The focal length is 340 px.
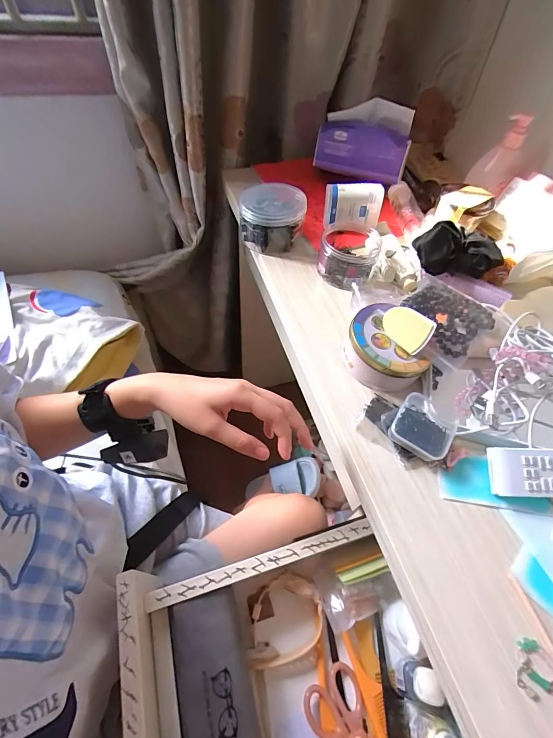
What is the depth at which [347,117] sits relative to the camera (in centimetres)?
57.0

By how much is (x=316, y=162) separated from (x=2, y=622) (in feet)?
2.253

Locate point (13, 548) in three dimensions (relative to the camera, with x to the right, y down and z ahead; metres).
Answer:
(-0.160, 0.109, 0.209)

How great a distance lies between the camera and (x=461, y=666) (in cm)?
25.9

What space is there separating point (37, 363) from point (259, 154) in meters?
0.630

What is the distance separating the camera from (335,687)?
337 mm

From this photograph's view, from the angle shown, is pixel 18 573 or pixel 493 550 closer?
pixel 18 573

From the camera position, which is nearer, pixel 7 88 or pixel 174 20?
pixel 174 20

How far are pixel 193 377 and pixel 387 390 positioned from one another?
0.695 feet

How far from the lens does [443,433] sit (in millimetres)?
341

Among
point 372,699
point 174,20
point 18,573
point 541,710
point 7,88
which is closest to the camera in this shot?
point 18,573

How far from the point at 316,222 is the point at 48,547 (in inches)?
21.12

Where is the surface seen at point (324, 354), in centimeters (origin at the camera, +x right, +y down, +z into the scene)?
(6.0, -1.8, 42.3)

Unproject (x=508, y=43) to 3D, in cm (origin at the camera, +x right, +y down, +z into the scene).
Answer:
(40.4, -56.8, 59.8)

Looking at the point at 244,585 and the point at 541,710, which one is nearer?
the point at 541,710

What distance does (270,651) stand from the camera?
35.2cm

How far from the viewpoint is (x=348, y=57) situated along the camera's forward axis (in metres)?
0.596

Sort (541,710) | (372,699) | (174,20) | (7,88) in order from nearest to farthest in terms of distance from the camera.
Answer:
1. (541,710)
2. (372,699)
3. (174,20)
4. (7,88)

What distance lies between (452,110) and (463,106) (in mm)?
18

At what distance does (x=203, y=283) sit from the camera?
93.3 cm

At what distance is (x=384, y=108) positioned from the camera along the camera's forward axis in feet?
1.798

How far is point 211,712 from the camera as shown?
0.916ft

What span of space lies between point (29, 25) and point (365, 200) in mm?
664
